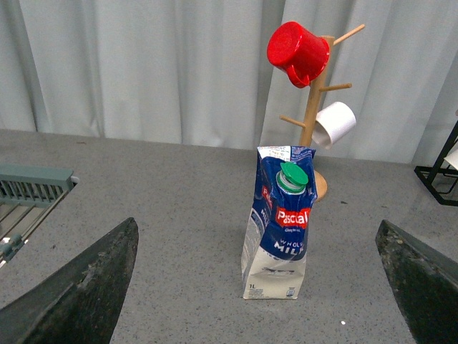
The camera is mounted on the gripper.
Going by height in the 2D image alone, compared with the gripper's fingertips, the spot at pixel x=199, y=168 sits higher.
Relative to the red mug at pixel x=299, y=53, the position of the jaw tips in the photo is lower.
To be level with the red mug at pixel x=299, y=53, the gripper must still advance 36 centimetres.
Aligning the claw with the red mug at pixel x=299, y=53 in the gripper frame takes 9 centimetres to the right and 2 centimetres up.
